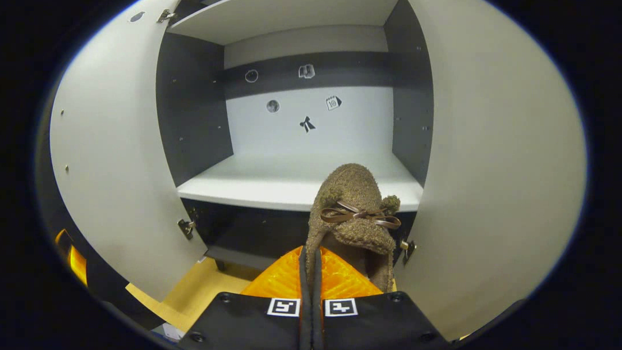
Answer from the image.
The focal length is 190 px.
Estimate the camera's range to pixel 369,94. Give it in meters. Roughly 0.44 meters from the viewpoint.
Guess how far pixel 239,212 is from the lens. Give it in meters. I'd say 0.56 meters.
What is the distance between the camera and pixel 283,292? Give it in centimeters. Close to 8 centimeters.
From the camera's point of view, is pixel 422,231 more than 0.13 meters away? Yes
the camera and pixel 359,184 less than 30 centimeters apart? Yes
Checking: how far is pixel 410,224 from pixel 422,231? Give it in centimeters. I'd say 4 centimeters.
